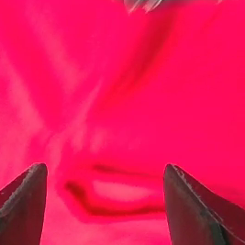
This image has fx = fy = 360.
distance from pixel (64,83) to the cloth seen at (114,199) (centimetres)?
approx 8.6cm

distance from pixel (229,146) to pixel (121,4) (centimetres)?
approx 11.1cm

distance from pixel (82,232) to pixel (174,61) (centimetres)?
approx 13.5cm

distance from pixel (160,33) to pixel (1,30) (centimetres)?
approx 11.1cm

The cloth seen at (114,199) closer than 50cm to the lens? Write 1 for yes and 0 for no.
1

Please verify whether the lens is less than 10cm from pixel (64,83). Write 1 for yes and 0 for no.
0

